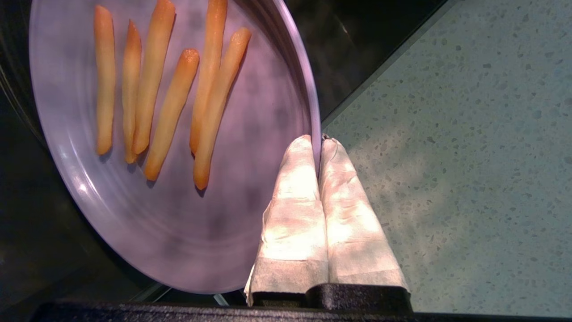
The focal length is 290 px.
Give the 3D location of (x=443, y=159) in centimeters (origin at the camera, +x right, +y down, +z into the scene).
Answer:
(9.6, -0.2, 17.5)

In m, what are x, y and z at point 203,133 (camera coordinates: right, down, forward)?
(-0.049, -0.016, 0.165)

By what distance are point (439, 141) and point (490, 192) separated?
4.3 centimetres

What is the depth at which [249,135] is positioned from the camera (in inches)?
6.21

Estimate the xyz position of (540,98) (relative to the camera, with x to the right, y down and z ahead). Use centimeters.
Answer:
(13.2, -3.4, 14.8)

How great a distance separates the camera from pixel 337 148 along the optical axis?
11.1 centimetres

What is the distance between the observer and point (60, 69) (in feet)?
0.57

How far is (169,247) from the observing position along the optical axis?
7.29 inches

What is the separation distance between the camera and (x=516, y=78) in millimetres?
150

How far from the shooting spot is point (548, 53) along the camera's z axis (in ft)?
0.47

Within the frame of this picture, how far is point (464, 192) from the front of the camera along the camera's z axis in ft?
0.58

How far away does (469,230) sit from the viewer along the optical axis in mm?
182

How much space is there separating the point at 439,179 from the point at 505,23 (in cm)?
9.0

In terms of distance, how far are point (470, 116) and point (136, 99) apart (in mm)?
197

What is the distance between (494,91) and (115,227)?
0.25 m

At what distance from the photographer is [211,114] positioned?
0.16 metres

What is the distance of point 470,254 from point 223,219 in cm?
16.1
